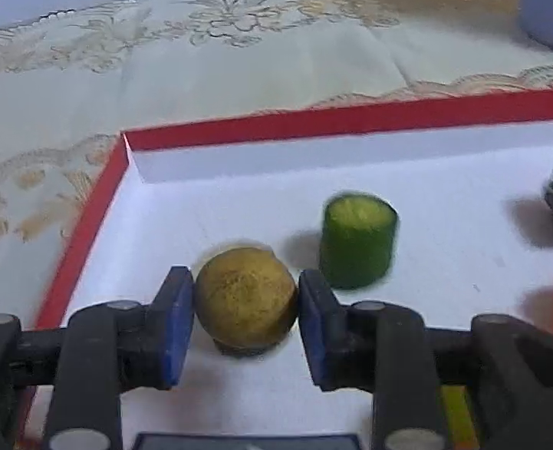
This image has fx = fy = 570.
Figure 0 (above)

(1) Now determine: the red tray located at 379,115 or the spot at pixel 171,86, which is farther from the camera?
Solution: spot at pixel 171,86
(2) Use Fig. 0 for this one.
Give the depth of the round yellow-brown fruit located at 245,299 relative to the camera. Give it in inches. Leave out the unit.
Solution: 5.7
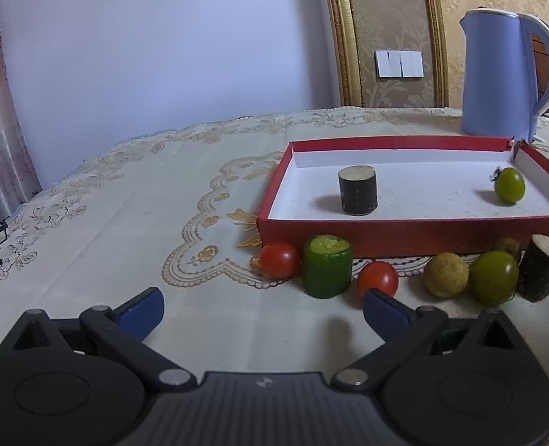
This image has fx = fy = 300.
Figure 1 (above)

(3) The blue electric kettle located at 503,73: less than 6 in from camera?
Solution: No.
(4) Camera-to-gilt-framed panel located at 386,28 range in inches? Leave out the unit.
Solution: 30.1
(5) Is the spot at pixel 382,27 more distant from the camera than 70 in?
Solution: No.
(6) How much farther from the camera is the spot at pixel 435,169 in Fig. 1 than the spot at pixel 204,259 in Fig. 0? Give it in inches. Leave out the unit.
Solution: 2.1
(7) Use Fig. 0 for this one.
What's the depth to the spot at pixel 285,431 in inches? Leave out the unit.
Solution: 7.7
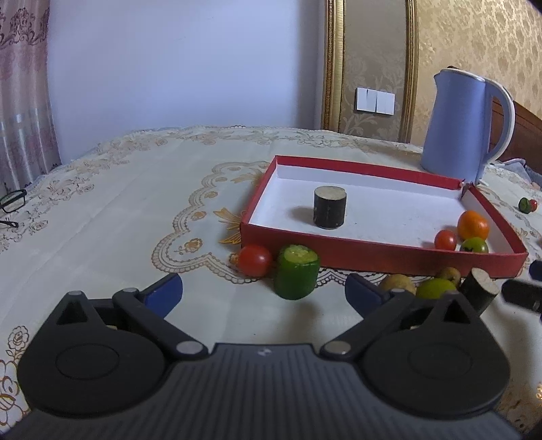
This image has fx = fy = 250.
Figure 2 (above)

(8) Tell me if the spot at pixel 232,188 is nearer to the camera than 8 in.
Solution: No.
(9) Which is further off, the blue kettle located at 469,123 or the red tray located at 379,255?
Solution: blue kettle
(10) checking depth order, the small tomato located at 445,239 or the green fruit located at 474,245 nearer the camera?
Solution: green fruit
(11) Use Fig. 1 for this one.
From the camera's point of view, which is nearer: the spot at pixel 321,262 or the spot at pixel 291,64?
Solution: spot at pixel 321,262
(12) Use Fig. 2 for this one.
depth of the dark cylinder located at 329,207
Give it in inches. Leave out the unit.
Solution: 9.6
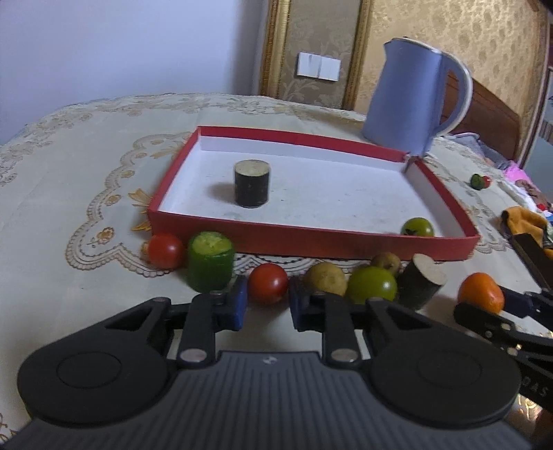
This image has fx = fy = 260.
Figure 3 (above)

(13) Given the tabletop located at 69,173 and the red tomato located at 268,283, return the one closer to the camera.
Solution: red tomato
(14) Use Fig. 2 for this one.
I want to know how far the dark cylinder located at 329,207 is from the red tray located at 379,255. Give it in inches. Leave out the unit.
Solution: 2.9
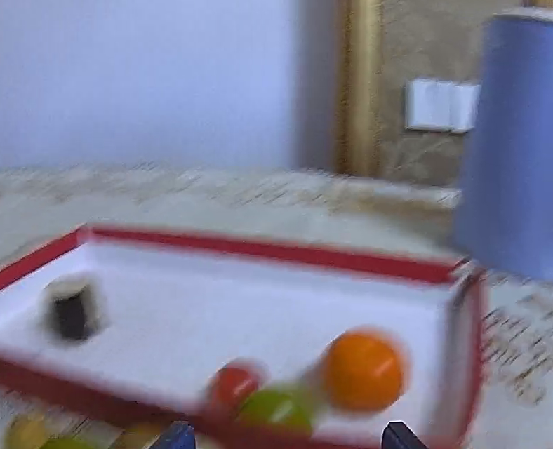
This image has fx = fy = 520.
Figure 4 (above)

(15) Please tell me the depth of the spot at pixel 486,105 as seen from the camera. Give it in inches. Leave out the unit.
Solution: 16.8
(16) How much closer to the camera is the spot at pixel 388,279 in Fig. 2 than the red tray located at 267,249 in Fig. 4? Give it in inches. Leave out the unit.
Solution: 8.8
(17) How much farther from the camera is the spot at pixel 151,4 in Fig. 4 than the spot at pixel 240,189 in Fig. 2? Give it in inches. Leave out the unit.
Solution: 26.1
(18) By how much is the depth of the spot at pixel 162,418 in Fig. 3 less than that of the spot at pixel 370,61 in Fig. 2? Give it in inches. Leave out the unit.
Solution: 28.6
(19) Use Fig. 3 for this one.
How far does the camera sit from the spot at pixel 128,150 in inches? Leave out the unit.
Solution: 12.4
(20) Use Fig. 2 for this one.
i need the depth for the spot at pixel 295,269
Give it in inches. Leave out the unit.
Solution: 6.7
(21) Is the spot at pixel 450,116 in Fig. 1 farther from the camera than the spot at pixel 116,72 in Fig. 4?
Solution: No.
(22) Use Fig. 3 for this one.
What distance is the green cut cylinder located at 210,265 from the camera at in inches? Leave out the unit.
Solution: 6.1
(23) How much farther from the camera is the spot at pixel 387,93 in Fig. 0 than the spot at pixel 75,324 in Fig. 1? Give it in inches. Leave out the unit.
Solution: 11.1
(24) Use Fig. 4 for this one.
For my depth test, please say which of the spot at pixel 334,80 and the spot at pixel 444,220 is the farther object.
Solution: spot at pixel 334,80
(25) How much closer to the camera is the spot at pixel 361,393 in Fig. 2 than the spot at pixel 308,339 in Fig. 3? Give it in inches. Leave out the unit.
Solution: 4.1
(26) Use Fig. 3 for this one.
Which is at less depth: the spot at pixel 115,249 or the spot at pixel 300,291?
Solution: spot at pixel 300,291
